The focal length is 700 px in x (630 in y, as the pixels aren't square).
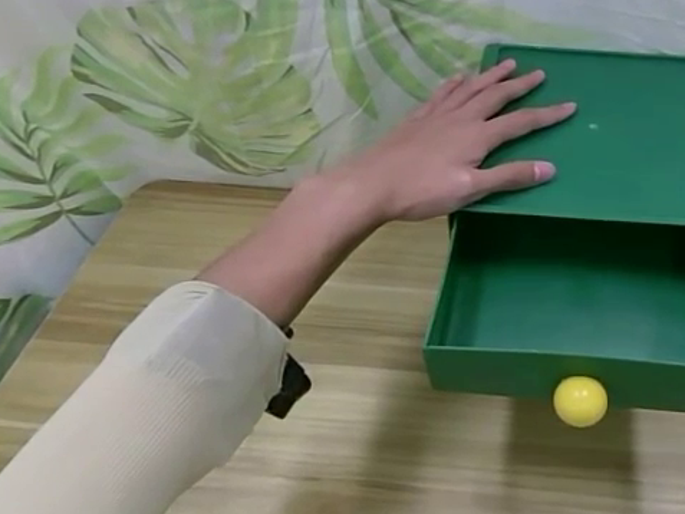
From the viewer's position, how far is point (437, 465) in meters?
0.570

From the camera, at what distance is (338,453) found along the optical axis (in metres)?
0.591

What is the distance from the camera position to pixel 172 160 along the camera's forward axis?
80.3 cm

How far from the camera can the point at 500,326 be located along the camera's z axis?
0.458 metres

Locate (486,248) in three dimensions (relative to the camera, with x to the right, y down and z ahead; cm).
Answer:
(10.3, -0.5, 50.6)

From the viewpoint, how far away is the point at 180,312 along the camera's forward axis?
1.260ft

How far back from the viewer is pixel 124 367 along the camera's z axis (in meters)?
0.371

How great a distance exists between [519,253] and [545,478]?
7.80 inches

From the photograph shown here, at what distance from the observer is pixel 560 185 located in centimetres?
44.4

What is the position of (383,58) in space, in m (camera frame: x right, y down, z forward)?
(0.032, -0.185, 0.582)

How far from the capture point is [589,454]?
548 millimetres

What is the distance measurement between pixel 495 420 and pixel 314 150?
0.328m

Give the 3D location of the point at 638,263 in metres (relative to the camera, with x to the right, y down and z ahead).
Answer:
(0.212, 0.009, 0.481)

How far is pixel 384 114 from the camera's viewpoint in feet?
2.102
